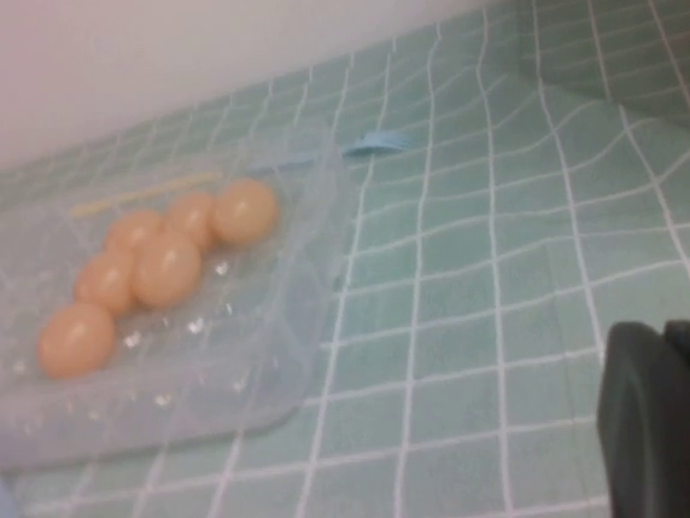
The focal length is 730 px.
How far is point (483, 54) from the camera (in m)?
0.655
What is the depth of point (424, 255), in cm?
44.8
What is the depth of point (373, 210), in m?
0.514
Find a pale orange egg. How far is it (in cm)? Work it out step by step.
Pixel: (169, 263)
Edge pixels: (135, 263), (200, 274)
Span in pixels = √((200 − 135)² + (274 − 263)²) = 66 px
True span ≈ 4.3 cm
Depth = focal length × true span / span in pixels = 730 × 4.3 / 66 = 47.6 cm
